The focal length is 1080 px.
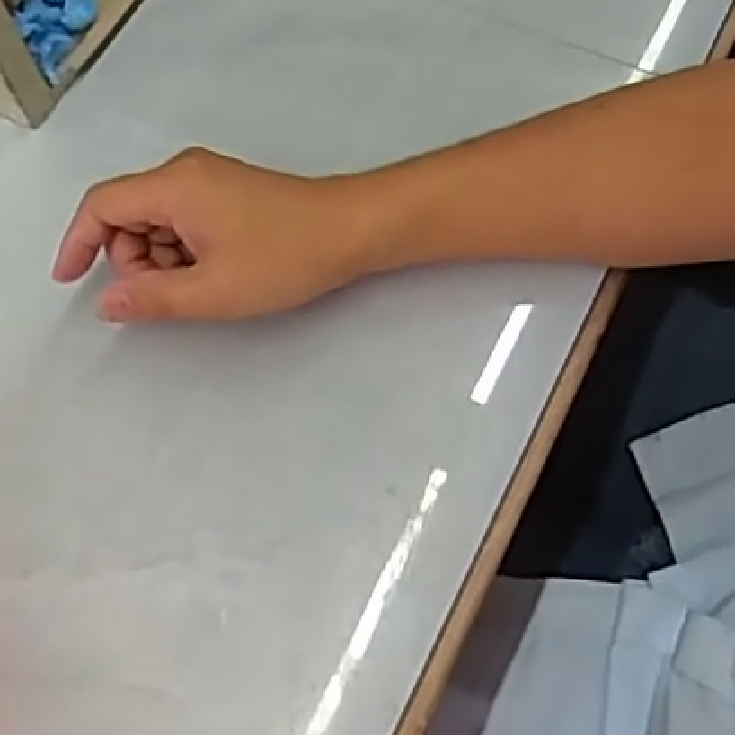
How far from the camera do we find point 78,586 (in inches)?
19.39

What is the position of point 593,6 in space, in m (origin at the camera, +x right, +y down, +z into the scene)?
(0.150, -0.238, 0.688)

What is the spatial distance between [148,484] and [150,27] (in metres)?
0.269

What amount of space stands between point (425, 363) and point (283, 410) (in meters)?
0.070

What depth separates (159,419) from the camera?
518mm

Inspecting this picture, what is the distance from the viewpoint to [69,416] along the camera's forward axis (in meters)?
0.525

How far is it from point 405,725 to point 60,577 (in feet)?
0.538

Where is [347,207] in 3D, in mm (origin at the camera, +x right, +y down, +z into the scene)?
(-9, -74, 491)

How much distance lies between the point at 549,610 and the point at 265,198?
0.282 m

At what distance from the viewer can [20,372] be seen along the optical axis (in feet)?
1.743

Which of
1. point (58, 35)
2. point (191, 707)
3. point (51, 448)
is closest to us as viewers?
point (191, 707)

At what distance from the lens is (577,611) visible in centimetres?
60.1

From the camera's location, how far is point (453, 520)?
497 millimetres

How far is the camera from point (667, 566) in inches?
22.76

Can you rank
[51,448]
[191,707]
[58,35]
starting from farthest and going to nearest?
1. [58,35]
2. [51,448]
3. [191,707]

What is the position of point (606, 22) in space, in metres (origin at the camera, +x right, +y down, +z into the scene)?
(0.160, -0.230, 0.697)

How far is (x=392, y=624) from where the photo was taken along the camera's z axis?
1.581 feet

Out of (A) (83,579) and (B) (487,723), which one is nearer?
(A) (83,579)

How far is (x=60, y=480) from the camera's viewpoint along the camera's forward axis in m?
0.513

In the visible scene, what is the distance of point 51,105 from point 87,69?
3.0 centimetres

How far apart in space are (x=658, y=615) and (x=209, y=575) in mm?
225
